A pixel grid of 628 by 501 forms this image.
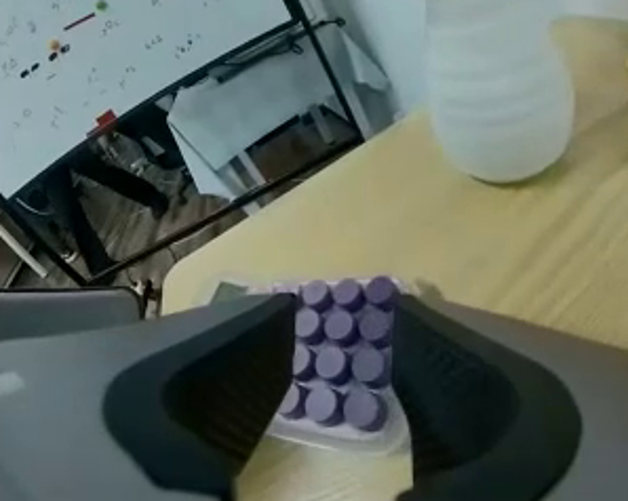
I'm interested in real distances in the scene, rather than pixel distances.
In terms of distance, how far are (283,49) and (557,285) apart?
89.8 centimetres

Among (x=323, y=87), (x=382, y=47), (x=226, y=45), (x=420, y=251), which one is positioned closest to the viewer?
(x=420, y=251)

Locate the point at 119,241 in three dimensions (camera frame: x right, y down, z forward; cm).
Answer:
(-147.2, 0.4, 231.5)

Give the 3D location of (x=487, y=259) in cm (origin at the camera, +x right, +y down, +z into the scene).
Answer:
(10.0, 1.0, 17.5)

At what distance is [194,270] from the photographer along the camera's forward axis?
31.9 centimetres

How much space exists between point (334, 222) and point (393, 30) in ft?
2.291

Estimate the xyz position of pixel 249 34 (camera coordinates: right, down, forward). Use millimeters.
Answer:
(-186, -550, 698)

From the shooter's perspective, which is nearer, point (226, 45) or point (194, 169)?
point (226, 45)

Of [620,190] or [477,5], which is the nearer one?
[477,5]

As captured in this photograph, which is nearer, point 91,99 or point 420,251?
point 420,251

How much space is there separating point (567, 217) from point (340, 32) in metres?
0.891

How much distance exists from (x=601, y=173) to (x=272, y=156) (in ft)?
6.501

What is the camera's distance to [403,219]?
8.88 inches

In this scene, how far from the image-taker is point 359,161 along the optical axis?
29.4cm

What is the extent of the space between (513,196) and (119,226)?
285.4 cm

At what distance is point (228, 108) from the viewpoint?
85.1 centimetres

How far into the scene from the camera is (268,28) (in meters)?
0.694

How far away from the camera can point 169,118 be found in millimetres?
823

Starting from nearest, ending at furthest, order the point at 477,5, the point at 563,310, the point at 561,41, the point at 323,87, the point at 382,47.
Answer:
1. the point at 477,5
2. the point at 563,310
3. the point at 561,41
4. the point at 382,47
5. the point at 323,87

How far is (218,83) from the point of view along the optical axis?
828mm

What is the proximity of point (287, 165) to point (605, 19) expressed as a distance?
1.725 m

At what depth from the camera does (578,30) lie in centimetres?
23.1

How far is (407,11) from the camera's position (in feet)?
1.825
